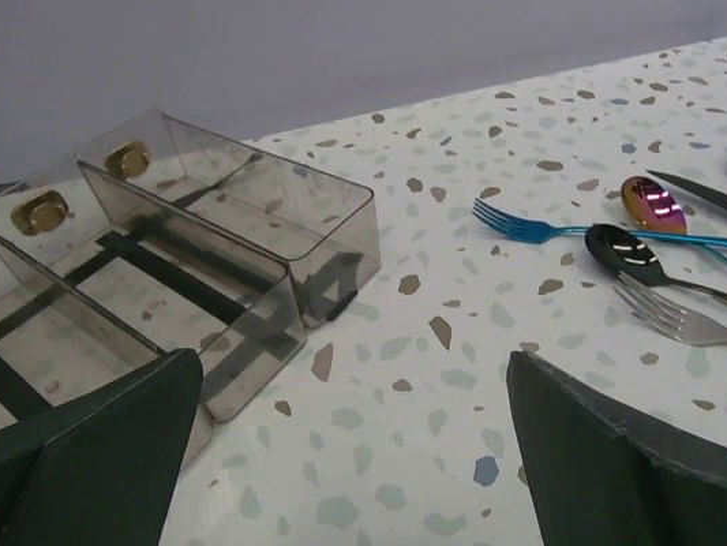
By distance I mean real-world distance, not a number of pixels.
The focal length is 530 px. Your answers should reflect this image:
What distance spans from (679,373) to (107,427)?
0.940 ft

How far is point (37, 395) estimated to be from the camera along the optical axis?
32.4 cm

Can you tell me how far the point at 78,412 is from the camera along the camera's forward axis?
3.88 inches

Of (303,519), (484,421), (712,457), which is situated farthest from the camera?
(484,421)

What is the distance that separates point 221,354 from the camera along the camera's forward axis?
0.265m

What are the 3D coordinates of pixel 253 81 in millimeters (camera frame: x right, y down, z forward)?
(-107, -185, 518)

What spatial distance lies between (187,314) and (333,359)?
0.109 m

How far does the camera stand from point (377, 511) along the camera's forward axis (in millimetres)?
251

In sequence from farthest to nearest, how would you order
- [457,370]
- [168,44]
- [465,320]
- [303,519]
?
[168,44], [465,320], [457,370], [303,519]

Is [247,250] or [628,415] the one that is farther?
[247,250]

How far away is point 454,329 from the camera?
322mm

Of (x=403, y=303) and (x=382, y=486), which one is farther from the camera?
(x=403, y=303)

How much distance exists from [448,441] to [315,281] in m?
0.115

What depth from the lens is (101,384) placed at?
32.4cm

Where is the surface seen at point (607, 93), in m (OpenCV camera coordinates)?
(0.236, -0.173, 0.503)

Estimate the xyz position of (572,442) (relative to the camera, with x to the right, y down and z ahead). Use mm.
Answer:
(40, 33, 101)

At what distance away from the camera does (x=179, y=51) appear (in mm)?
488

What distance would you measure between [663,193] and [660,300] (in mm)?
92

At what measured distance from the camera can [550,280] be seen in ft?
1.120

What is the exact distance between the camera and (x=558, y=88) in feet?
1.707

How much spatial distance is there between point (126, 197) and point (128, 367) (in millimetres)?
128

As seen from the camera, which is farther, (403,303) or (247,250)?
(403,303)

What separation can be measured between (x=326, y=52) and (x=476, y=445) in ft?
1.313
